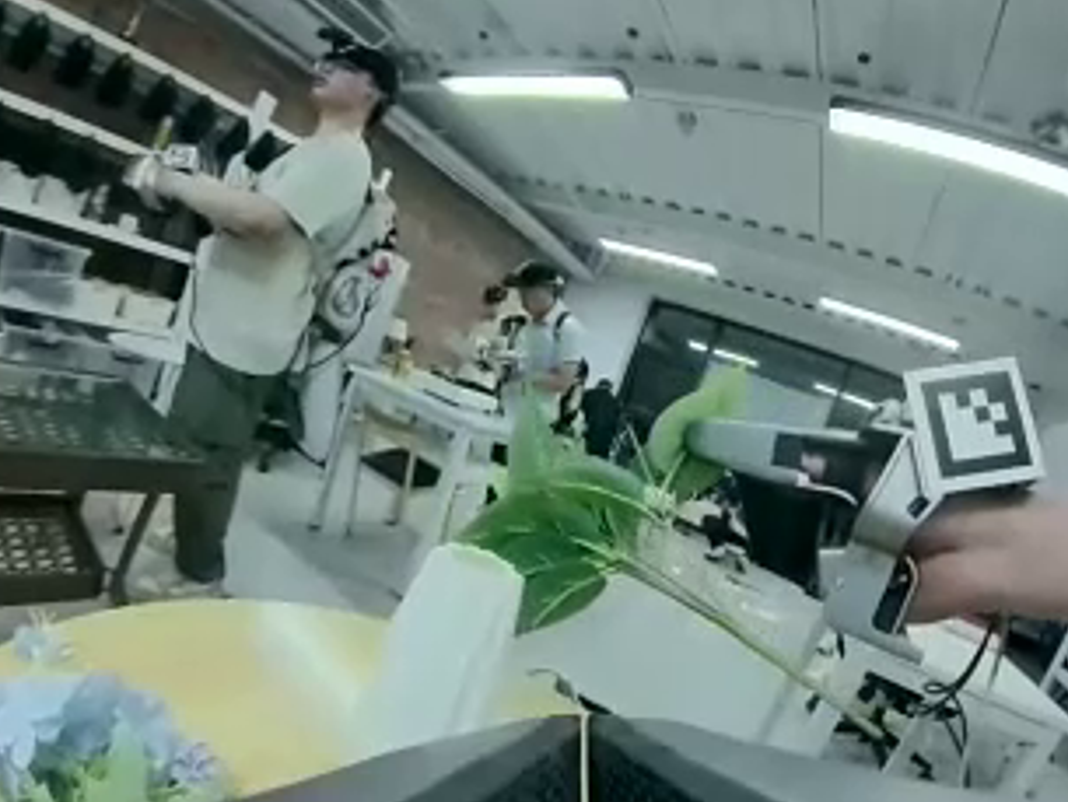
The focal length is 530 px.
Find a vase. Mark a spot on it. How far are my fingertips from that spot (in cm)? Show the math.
Where the fingertips would meet: pixel (610, 703), depth ≈ 11.0 cm
Vase: pixel (439, 635), depth ≈ 23.5 cm
Ahead = object depth - fingertip depth = 23.5 - 11.0 = 12.5 cm
Right of the fingertips ≈ -7.0 cm
Down from the fingertips ≈ 2.8 cm
Distance = sqrt(ahead^2 + right^2 + down^2) = sqrt(12.5^2 + (-7.0)^2 + 2.8^2) = 14.6 cm
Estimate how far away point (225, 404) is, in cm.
129.4
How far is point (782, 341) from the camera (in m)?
4.79
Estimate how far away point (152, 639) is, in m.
0.36
